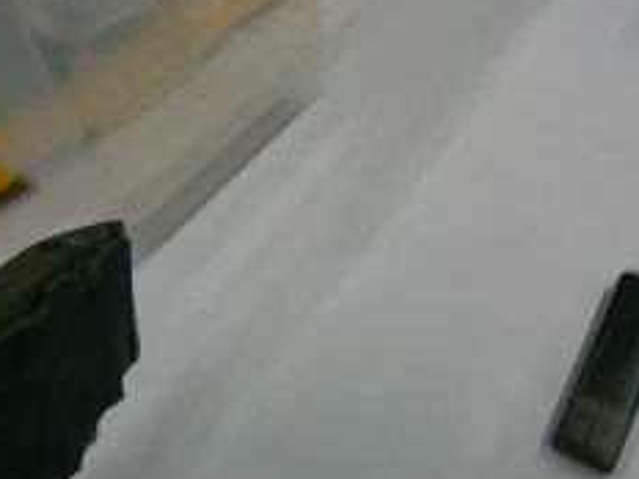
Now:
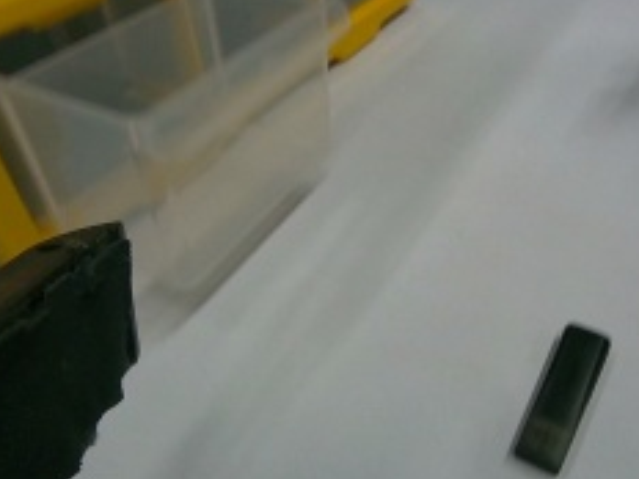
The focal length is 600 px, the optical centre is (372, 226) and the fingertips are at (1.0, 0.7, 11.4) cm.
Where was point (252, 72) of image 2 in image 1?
out of view
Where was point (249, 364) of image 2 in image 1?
[217, 317]
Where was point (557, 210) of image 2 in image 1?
[606, 131]
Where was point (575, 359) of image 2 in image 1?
[633, 317]
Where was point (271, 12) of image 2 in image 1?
out of view
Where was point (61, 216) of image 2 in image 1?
out of view
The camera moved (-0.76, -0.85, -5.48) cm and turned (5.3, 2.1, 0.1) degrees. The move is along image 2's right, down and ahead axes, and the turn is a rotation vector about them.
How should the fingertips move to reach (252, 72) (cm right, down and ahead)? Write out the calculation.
In image 1: out of view, so can't triangulate
Estimated depth ≈ 21.6 cm
Right of the camera = (x - centre x) · depth / focal length = (252 - 372) · 21.6 / 600 = -4.3 cm
Down from the camera = (y - centre y) · depth / focal length = (72 - 226) · 21.6 / 600 = -5.5 cm
From the fingertips = (right, down, depth) - fingertips = (-4.3, -5.5, 21.6) - (1.0, 0.7, 11.4) = (-5.3, -6.2, 10.2) cm
Is that point where the fingertips would close? no
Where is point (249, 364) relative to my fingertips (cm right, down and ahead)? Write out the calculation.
In image 1: (217, 317)
Lens distortion: small
Corrected for the turn = (217, 317) rotated by (-5.3, -2.1, -0.1) degrees = (190, 376)
Shift in x = 190 - 249 = -59 px
Pixels from centre = 190 - 372 = -182 px
Depth = (focal length · move right - pixels from centre · move ahead) / shift = (600 · (-0.76) - (-182) · (-5.48)) / (-59) = (-456 - 997.36) / (-59) = -1453.36 / (-59) = 24.6 cm
Right of the camera = (x - centre x) · depth / focal length = (249 - 372) · 24.6 / 600 = -5.0 cm
Down from the camera = (y - centre y) · depth / focal length = (364 - 226) · 24.6 / 600 = 5.7 cm
From the fingertips = (right, down, depth) - fingertips = (-5.0, 5.7, 24.6) - (1.0, 0.7, 11.4) = (-6.0, 5.0, 13.2) cm
Is that point where the fingertips would close? no
